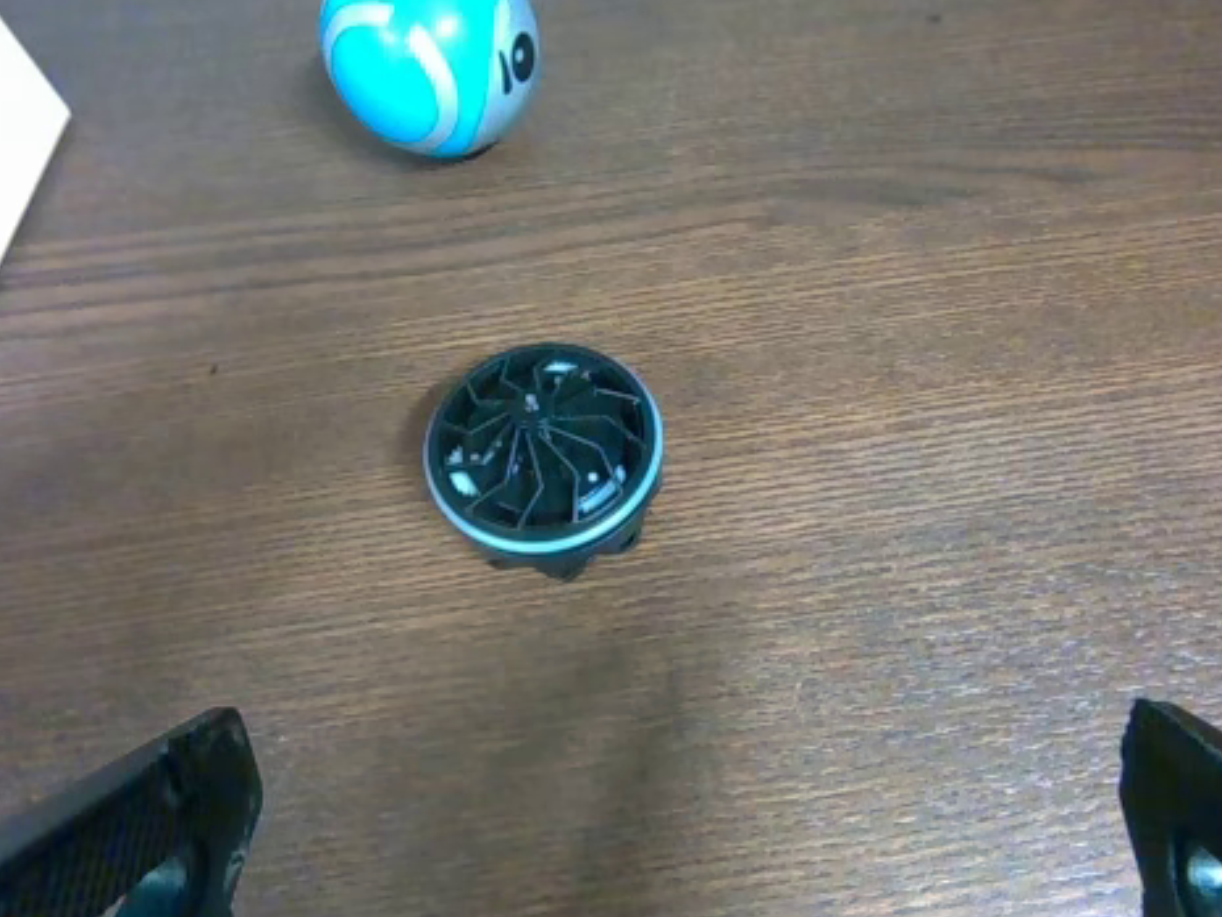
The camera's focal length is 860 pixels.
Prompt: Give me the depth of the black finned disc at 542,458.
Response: Somewhere near 0.18 meters.

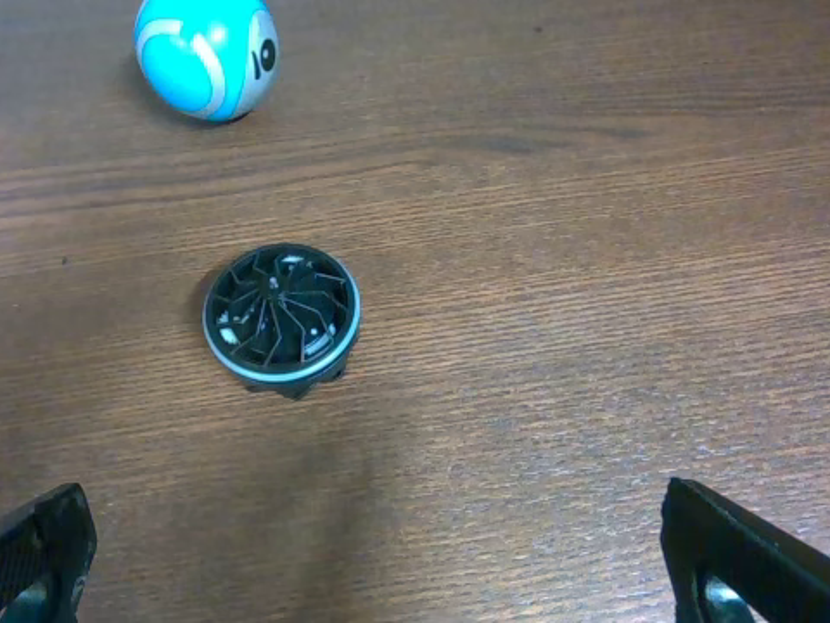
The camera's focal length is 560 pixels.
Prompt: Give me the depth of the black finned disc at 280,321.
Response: Somewhere near 0.18 meters.

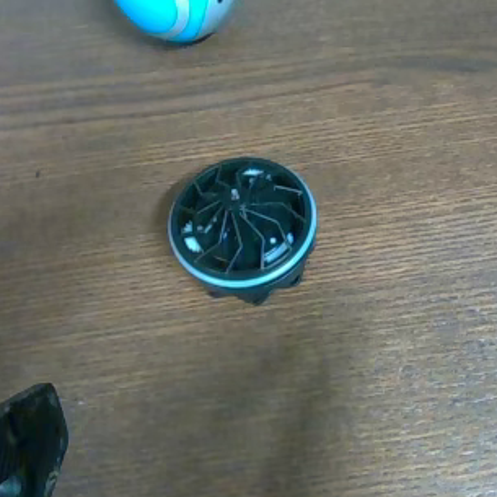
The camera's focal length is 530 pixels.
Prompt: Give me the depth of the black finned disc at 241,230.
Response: Somewhere near 0.18 meters.

